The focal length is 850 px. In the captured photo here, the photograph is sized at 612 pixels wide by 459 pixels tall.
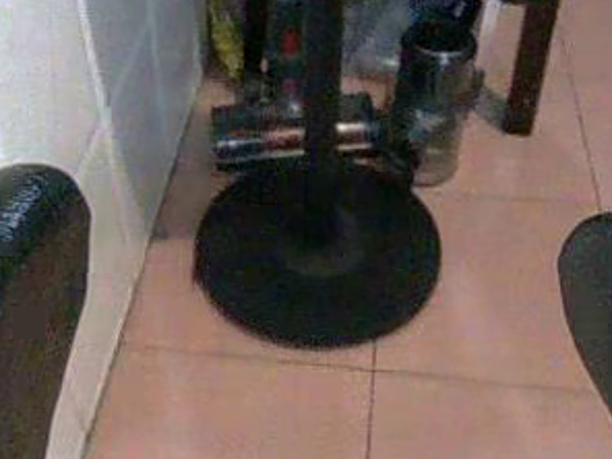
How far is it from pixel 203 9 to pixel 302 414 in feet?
1.837

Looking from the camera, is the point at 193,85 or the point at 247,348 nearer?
the point at 247,348

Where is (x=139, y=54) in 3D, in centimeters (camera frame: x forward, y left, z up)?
(84.2, 16.9, 17.8)

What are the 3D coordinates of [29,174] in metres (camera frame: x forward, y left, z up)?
(0.093, 0.031, 0.006)

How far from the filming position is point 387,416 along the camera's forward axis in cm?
85.4

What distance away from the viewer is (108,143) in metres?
0.780

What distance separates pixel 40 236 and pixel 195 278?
0.873 meters

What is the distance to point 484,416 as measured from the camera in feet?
2.815

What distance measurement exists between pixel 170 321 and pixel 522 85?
516 millimetres

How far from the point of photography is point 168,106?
0.978 metres

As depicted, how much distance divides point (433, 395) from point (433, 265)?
0.483 ft

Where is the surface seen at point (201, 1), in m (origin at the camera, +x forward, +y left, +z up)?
(1.090, 0.138, 0.302)

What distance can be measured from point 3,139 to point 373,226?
503 mm

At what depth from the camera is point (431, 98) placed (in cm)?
95.7

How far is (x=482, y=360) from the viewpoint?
895 millimetres

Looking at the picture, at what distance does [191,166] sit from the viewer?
1049 millimetres

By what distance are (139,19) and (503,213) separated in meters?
0.485

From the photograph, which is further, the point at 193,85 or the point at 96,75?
the point at 193,85

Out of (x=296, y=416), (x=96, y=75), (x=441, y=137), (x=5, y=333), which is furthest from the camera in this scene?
(x=441, y=137)

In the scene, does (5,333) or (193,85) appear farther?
(193,85)

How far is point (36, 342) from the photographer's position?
7.9 cm

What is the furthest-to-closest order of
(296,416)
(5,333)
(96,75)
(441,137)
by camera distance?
(441,137), (296,416), (96,75), (5,333)

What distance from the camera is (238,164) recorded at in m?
1.041
